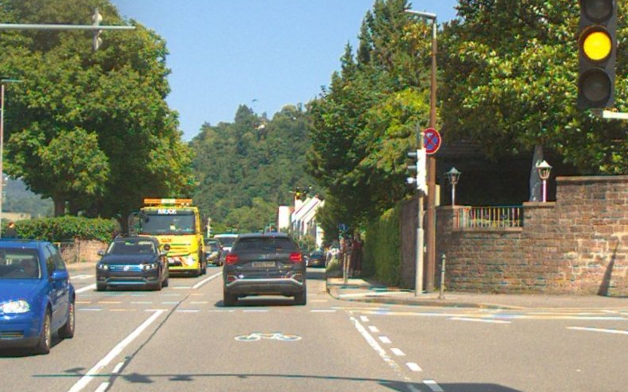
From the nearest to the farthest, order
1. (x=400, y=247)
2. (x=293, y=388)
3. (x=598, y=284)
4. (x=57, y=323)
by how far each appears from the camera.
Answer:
(x=293, y=388) → (x=57, y=323) → (x=598, y=284) → (x=400, y=247)

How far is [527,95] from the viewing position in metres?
29.8

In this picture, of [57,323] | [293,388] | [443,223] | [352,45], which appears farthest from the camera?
[352,45]

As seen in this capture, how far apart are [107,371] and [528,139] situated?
18057 mm

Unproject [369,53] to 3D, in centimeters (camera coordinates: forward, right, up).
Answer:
(5557, 236, 582)

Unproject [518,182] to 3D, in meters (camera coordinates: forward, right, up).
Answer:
(39.11, 6.19, 0.39)

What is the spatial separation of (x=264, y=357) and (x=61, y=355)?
100 inches

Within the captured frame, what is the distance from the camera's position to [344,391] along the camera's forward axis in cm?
1252

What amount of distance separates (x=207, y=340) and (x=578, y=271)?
13.0 m

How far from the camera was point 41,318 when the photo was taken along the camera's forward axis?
16463mm

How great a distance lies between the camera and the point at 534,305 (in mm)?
24918

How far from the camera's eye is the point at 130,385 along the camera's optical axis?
12.8 metres

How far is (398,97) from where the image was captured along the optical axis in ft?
150

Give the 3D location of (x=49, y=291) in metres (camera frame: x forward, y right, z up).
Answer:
(16.88, -3.48, -1.19)

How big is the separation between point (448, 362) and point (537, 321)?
20.6 feet

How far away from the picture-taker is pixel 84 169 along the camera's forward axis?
78.1m

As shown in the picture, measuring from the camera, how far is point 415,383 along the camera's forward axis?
42.6 feet

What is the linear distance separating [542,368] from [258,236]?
42.3ft

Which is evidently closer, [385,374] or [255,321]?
[385,374]

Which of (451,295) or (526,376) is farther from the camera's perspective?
(451,295)

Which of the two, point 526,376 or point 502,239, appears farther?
point 502,239

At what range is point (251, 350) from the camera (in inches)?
646

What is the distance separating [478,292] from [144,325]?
9.85 metres
